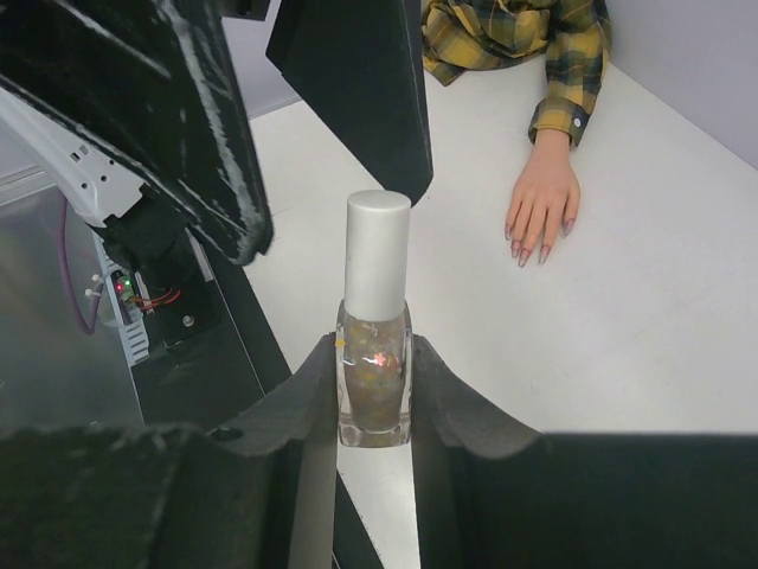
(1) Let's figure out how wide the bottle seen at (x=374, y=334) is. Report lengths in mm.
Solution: Probably around 19 mm.
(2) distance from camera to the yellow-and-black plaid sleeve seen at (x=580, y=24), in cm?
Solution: The camera is 73.9 cm from the yellow-and-black plaid sleeve seen at (x=580, y=24).
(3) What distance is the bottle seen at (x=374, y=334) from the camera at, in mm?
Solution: About 119 mm from the camera.
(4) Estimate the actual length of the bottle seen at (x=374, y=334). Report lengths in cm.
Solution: 6.7 cm end to end.
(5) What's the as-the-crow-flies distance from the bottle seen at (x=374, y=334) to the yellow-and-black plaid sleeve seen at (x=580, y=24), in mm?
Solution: The distance is about 827 mm.
